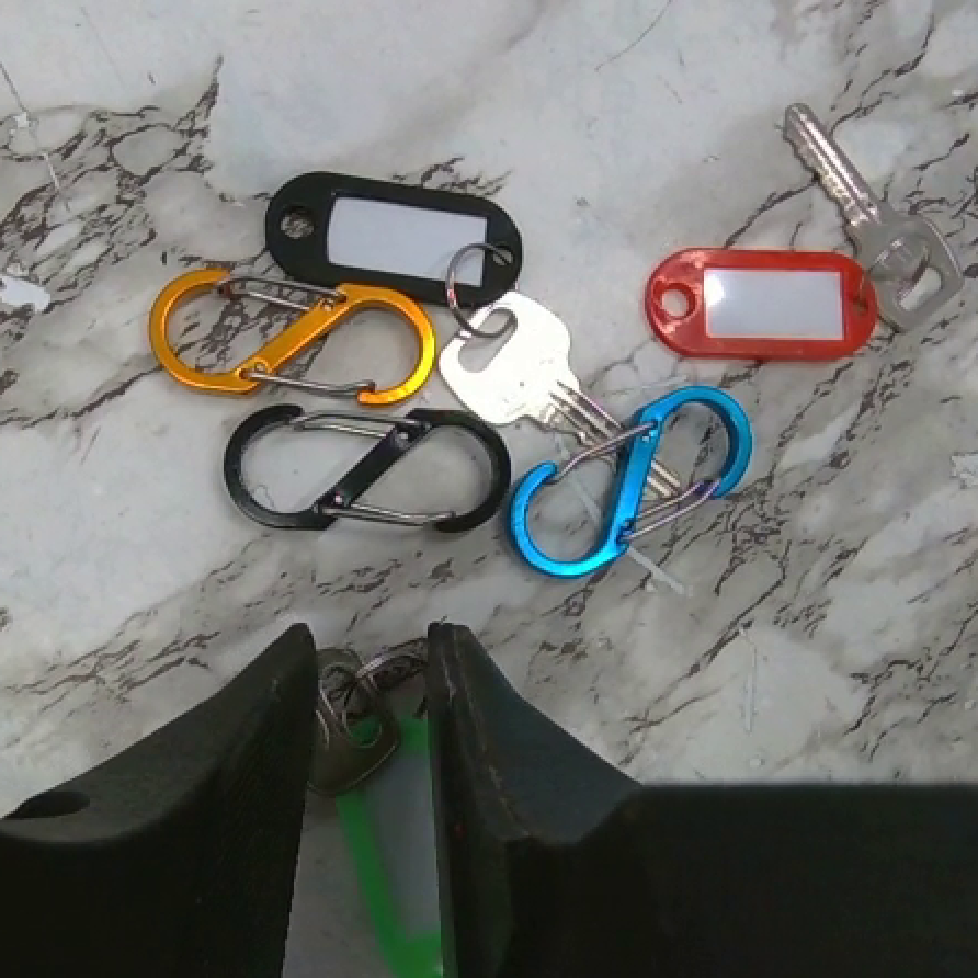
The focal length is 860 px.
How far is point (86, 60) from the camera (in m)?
0.159
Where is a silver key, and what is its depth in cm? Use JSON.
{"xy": [900, 246], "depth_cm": 17.8}
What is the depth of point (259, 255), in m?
0.160
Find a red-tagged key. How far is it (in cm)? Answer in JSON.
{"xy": [768, 305], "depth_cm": 17.2}
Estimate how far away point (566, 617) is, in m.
0.163
